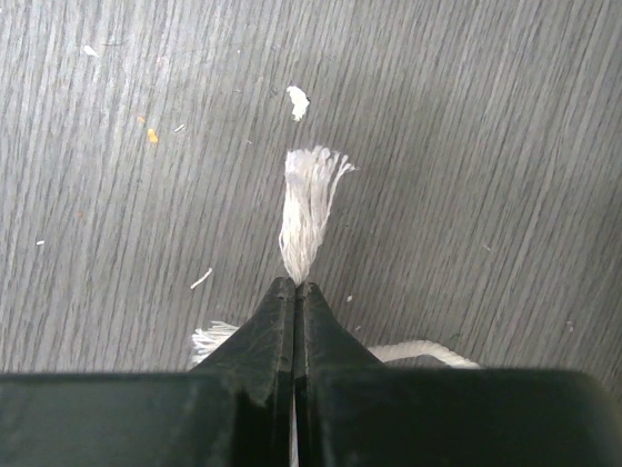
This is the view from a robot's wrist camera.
range to pixel [17, 17]: 13.5 centimetres
pixel [458, 87] distance to camera: 15.5 centimetres
depth of pixel [9, 186]: 14.5 centimetres
farther item, pixel [424, 329] vs pixel [79, 209]: pixel [424, 329]
estimated depth of pixel [257, 151]: 15.2 centimetres
pixel [213, 279] distance from lens: 16.0 centimetres
